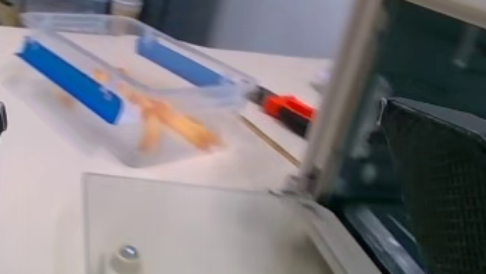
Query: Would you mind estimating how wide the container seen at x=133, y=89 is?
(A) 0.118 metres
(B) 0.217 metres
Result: B
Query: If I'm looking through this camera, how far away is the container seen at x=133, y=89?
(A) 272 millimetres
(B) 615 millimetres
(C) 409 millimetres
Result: C
